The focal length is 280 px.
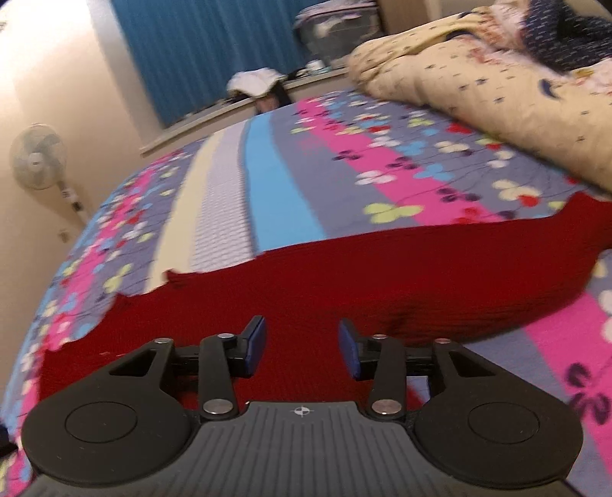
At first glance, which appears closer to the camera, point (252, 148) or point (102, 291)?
point (102, 291)

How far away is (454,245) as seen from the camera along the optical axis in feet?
0.918

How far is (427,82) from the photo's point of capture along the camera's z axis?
24.16 inches

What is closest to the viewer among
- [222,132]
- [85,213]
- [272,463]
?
[272,463]

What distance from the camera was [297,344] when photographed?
25.2cm

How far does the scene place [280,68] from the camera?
79.97 inches

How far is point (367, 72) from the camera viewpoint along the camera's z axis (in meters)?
0.930

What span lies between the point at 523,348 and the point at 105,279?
0.694 meters

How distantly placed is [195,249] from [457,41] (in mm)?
995

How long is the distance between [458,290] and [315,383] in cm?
15.0

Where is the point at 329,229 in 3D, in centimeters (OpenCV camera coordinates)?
(3.8, -3.9, 40.1)

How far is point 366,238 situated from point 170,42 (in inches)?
99.05

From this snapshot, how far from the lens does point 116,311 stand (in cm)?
36.7

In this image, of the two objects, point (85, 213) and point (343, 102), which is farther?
point (85, 213)

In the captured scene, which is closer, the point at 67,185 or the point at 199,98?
the point at 67,185

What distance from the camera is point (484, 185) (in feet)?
1.274

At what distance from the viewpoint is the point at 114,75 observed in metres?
1.333

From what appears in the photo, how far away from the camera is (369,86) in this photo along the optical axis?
0.971 metres

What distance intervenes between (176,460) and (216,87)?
2.561 meters

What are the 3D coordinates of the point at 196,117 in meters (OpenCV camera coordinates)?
(-0.804, -1.057, 1.881)

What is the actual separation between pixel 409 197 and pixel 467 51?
0.668m

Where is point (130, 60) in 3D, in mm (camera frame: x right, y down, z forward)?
(-1433, -1636, 1647)

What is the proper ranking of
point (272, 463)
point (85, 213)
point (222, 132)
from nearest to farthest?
point (272, 463) < point (222, 132) < point (85, 213)
